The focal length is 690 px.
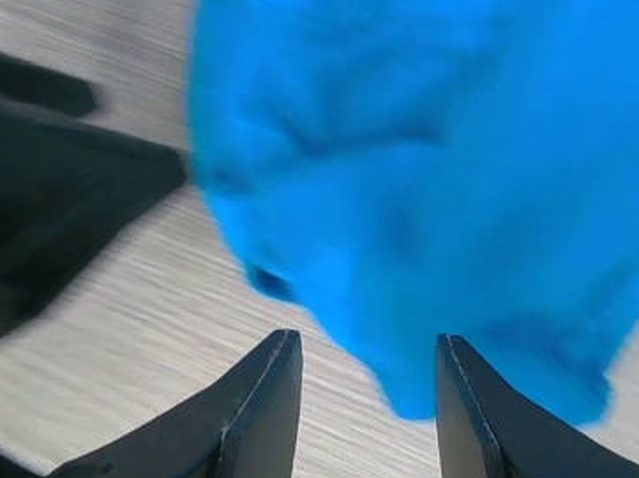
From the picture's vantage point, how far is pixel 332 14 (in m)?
0.236

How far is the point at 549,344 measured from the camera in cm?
22.7

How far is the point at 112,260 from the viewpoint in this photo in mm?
311

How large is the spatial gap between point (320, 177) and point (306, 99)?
0.029 m

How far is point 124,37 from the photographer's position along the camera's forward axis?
29.2cm

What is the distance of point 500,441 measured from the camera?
0.082 metres

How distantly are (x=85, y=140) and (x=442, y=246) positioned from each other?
115 mm

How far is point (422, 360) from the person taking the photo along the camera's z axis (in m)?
0.245

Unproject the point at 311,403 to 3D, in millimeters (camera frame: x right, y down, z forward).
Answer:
(-3, 69, 288)

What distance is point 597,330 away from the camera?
8.83 inches

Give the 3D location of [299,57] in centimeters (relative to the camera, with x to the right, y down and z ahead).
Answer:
(-0.7, -6.3, 24.5)

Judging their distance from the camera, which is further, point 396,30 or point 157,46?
point 157,46

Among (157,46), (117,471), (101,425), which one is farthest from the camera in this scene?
(101,425)

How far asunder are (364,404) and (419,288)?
0.231 ft

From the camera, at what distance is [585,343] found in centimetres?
22.6

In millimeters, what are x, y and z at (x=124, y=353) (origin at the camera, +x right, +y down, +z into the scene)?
(-87, 52, 316)

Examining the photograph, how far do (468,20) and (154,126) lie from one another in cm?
13.9

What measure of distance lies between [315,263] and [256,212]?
0.096ft

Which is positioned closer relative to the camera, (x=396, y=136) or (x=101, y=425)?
(x=396, y=136)

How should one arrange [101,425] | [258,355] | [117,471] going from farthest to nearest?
1. [101,425]
2. [258,355]
3. [117,471]

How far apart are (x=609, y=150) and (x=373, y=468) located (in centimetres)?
15.9

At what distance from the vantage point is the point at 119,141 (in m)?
0.209

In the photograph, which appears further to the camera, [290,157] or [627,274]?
[290,157]
